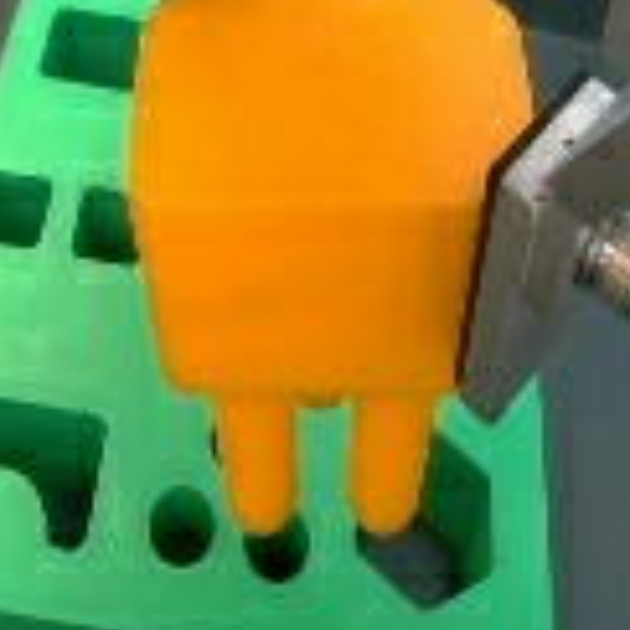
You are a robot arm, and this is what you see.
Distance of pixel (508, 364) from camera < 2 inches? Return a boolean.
false
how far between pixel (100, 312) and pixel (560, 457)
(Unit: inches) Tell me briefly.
Straight-line distance, pixel (100, 312) to pixel (560, 457): 7.8 inches.
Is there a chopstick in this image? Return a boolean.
false
